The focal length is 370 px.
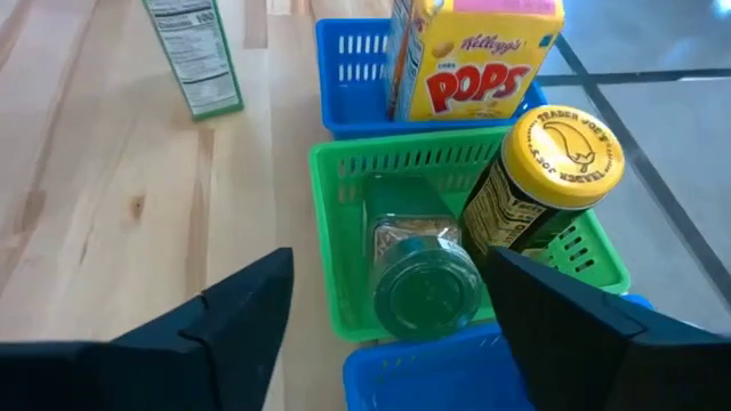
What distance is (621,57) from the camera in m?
1.810

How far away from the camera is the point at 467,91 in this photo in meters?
0.228

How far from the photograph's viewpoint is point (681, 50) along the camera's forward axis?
6.157 feet

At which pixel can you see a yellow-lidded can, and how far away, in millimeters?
(548,182), 150 millimeters

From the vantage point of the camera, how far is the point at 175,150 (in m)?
0.281

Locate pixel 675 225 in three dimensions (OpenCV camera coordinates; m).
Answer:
(1.093, 0.078, 1.288)

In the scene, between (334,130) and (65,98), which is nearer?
(334,130)

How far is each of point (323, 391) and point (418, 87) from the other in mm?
182

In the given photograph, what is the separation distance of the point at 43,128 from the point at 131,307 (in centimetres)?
17.4

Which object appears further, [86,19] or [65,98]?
[86,19]

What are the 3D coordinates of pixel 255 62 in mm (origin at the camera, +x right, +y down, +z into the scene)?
(-100, -129, 340)

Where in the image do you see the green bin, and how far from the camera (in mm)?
(342, 217), 257 mm

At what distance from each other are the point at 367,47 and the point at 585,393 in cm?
28.5

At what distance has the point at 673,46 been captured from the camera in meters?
1.891

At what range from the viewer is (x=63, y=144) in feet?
0.904

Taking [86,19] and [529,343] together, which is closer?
[529,343]

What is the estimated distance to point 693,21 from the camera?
2.032m

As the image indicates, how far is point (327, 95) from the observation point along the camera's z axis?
0.241m

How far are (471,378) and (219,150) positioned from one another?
23.3 cm
